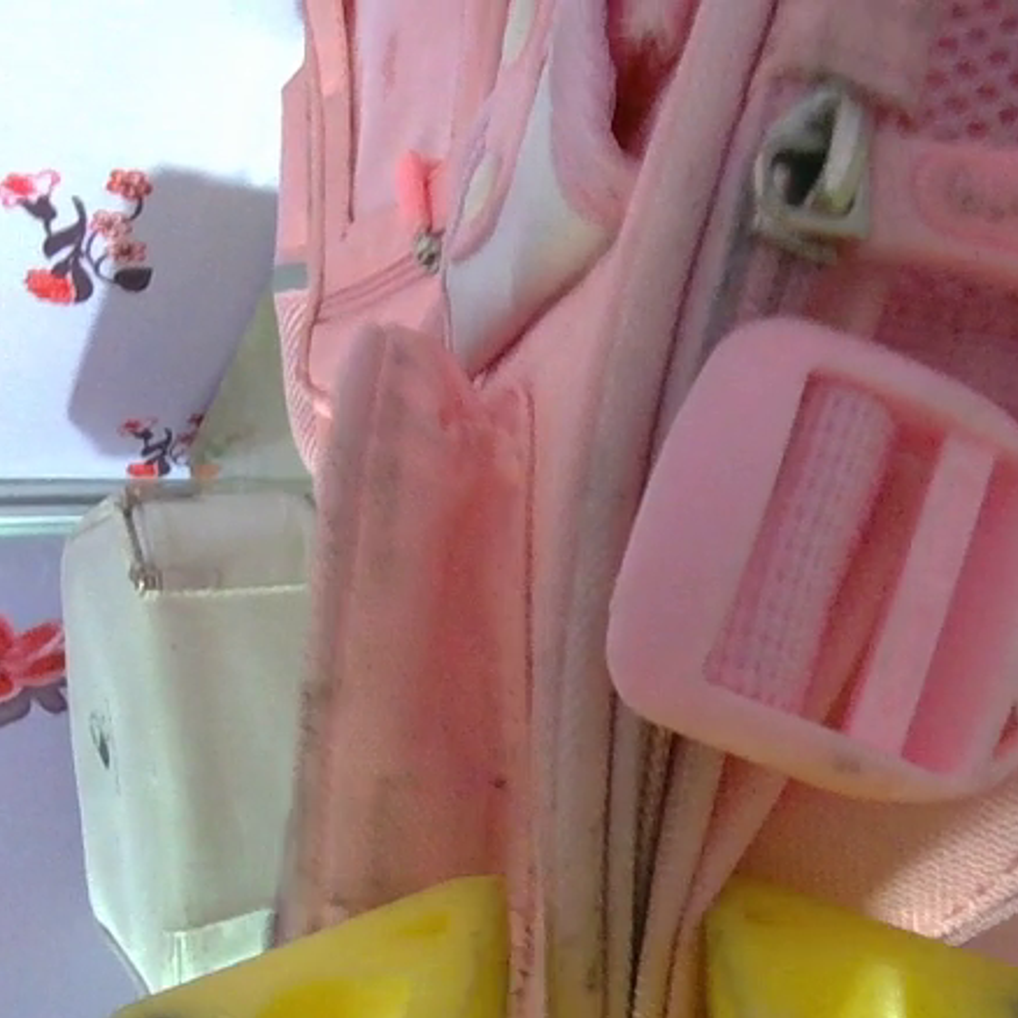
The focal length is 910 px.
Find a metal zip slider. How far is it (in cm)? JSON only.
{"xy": [812, 173], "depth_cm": 7.5}
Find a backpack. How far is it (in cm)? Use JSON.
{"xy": [800, 384], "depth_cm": 7.1}
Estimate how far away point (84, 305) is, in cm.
50.8
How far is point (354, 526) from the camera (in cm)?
9.5
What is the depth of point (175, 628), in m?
0.413
